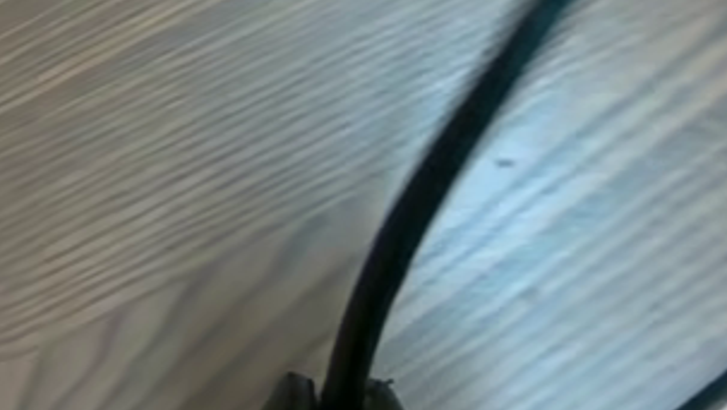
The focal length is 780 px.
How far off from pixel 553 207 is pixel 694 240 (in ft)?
0.17

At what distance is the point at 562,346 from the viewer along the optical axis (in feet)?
0.93

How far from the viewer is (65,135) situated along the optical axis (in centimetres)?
29.7

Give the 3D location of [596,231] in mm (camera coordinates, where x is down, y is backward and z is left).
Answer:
(9, -286, -84)

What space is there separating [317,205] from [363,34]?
0.07m

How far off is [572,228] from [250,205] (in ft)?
0.39

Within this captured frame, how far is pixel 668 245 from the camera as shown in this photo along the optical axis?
284mm

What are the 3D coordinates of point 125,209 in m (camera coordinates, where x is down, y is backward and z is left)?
(0.001, -0.294, 0.090)

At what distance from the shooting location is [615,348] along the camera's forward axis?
0.927 ft

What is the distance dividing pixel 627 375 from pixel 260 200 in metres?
0.15

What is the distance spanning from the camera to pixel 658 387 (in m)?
0.28

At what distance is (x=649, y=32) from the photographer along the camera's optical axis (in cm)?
29.0

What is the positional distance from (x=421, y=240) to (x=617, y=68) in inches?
3.85

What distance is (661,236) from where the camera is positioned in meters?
0.28

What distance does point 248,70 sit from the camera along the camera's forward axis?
295 mm

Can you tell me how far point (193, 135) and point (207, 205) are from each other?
2.7 cm

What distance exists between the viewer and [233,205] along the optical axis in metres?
0.29

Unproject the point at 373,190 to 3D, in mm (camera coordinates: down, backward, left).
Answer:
(-6, -290, -3)
